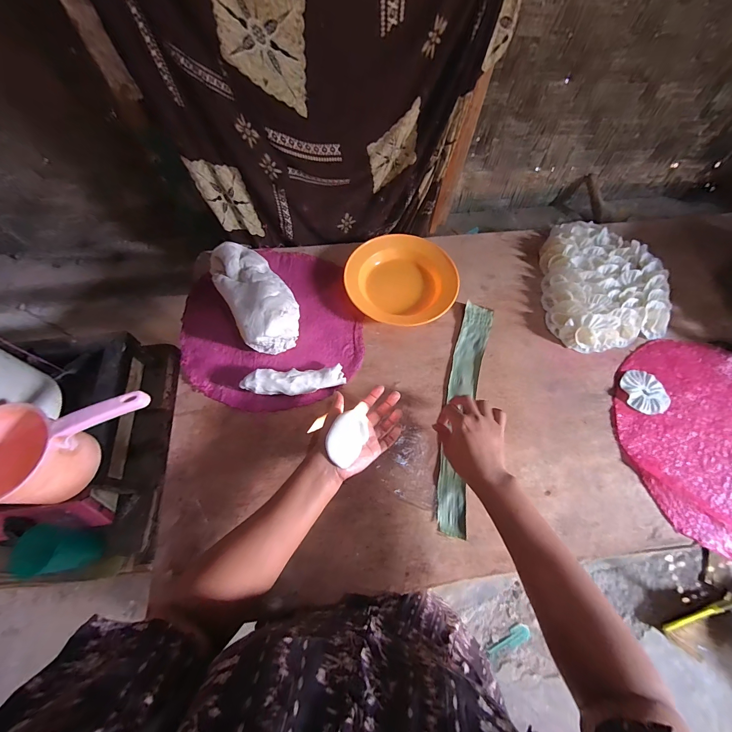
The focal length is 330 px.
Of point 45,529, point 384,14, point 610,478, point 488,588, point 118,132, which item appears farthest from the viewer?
point 488,588

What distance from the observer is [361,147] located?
22.14 inches

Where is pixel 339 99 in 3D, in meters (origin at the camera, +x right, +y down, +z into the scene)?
(-0.040, -0.408, 0.498)

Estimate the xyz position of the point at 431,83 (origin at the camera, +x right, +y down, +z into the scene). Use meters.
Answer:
(0.100, -0.429, 0.494)

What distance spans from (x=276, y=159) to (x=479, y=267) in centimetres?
44.3

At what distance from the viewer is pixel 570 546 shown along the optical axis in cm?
47.5

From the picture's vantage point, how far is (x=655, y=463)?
525 millimetres

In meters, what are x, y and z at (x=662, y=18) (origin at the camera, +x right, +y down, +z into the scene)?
(0.519, -0.608, 0.570)

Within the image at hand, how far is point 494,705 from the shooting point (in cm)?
25.0

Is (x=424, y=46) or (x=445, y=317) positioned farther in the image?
(x=445, y=317)

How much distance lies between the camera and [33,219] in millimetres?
750

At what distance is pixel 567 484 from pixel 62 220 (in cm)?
119.4

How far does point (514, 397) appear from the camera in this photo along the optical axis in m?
0.57

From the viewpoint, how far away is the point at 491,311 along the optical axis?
2.124 feet

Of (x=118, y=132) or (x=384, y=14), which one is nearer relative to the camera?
(x=384, y=14)

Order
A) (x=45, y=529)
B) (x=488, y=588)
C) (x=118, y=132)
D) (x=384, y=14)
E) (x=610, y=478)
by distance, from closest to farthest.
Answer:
(x=384, y=14) < (x=610, y=478) < (x=45, y=529) < (x=118, y=132) < (x=488, y=588)

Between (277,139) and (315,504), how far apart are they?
561mm

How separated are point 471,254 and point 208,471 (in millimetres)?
655

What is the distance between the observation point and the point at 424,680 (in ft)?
0.82

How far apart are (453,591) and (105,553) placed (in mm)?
1097

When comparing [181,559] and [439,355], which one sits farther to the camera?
[439,355]

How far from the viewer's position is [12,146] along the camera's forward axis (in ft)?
2.10

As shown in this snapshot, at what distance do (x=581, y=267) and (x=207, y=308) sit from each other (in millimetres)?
746
